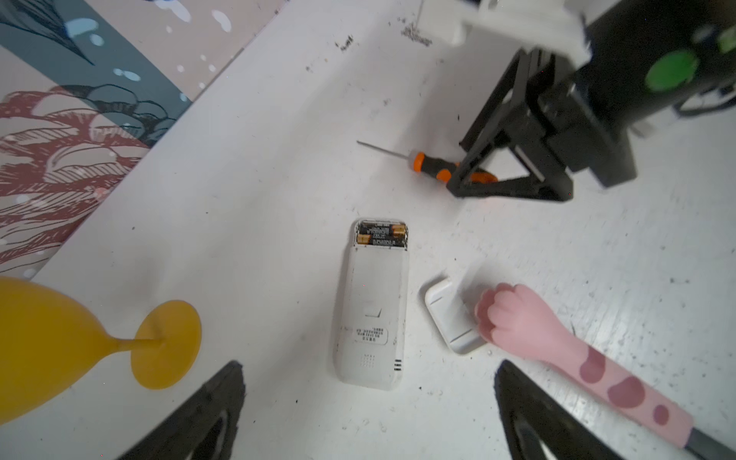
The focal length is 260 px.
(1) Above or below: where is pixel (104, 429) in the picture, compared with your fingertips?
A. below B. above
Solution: A.
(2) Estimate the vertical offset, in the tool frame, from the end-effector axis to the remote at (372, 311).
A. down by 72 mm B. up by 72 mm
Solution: A.
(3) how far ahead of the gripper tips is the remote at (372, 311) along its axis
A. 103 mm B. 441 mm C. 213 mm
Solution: A.
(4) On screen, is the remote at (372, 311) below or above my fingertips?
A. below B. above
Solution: B.
